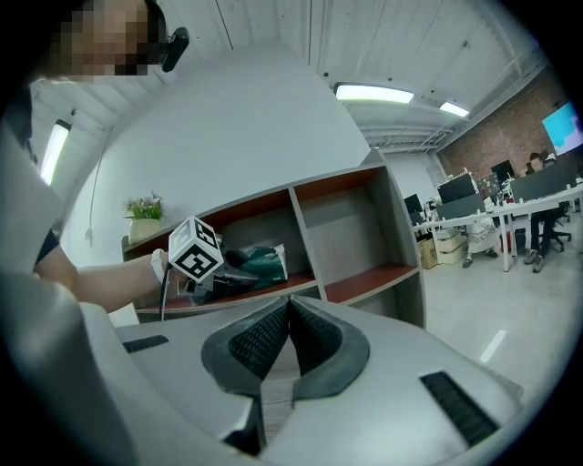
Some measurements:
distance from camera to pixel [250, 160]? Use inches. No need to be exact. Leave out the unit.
18
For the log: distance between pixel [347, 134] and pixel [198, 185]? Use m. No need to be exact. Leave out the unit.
0.60
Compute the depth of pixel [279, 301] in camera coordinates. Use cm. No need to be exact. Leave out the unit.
10
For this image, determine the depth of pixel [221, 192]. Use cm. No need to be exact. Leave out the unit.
44
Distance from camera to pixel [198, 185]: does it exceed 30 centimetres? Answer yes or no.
Yes
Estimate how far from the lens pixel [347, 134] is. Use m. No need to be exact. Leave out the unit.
0.45
